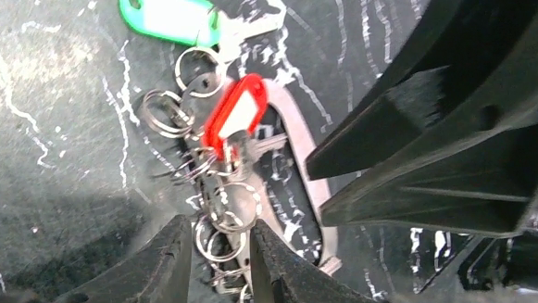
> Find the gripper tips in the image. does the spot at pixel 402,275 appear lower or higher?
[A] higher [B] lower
B
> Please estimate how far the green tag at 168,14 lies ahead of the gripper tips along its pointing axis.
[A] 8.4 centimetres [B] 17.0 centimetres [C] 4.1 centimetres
A
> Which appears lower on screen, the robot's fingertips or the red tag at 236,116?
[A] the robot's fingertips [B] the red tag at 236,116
A
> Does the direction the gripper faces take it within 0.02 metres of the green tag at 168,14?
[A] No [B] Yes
A
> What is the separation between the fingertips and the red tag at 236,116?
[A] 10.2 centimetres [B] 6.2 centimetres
B
